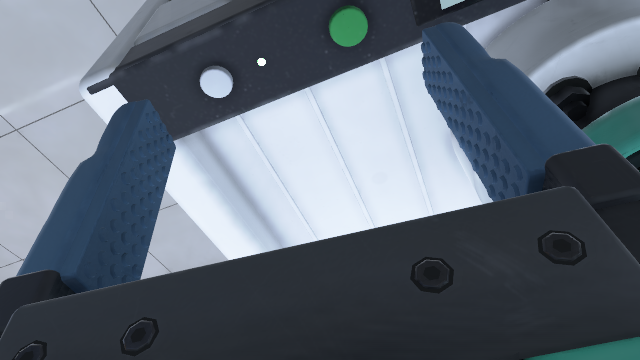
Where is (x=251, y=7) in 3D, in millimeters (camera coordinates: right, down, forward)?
(-31, -79, 188)

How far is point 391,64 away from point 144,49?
134mm

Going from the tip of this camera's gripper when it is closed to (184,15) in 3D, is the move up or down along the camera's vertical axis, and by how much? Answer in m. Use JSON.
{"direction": "up", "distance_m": 0.062}

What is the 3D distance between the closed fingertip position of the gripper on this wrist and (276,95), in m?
0.098

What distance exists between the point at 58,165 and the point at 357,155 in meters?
1.850

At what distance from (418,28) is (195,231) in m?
2.002

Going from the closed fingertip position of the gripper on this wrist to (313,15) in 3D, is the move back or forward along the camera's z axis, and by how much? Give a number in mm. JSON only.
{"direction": "forward", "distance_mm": 70}

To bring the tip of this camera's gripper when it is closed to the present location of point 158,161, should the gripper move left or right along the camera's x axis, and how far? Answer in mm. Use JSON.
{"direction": "left", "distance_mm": 35}

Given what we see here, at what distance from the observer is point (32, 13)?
134.1cm

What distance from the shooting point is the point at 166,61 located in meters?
0.198

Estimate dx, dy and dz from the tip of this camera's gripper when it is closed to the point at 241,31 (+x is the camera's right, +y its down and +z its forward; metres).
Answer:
(-0.028, -0.044, 0.073)

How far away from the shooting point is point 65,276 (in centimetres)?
7.1

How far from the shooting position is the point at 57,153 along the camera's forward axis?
66.92 inches

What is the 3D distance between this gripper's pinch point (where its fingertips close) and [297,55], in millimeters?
89

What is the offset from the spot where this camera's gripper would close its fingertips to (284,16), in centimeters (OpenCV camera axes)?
(-0.8, -4.9, 6.9)

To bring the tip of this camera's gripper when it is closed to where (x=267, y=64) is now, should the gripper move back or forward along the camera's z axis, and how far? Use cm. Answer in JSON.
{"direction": "forward", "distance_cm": 8.4}

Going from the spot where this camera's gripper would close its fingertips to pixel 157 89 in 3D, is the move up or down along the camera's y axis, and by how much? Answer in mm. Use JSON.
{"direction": "up", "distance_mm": 20}

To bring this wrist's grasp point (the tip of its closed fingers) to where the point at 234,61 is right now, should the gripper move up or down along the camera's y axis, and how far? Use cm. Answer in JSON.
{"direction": "up", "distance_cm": 3.2}

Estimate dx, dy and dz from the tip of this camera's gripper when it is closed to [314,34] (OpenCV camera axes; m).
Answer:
(0.006, -0.043, 0.076)

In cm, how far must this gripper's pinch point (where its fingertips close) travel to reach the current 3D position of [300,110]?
13.7
